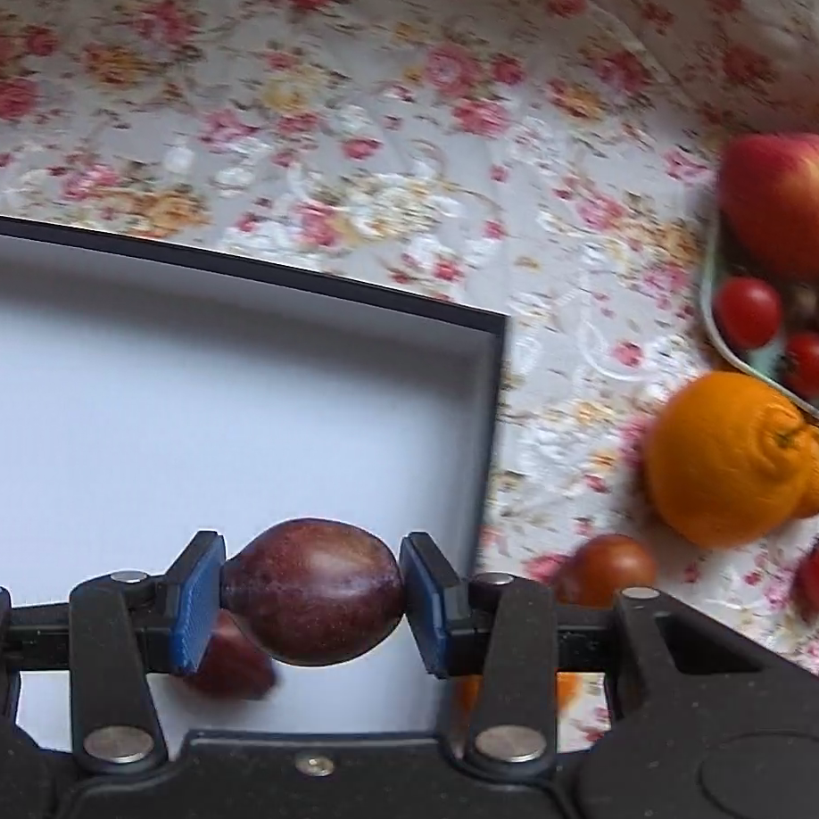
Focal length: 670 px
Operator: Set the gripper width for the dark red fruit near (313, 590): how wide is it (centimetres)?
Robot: It's about 3.3 cm across.
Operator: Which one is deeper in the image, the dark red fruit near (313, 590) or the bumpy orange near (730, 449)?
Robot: The bumpy orange is deeper.
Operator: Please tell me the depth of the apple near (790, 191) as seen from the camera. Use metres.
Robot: Around 0.232 m.
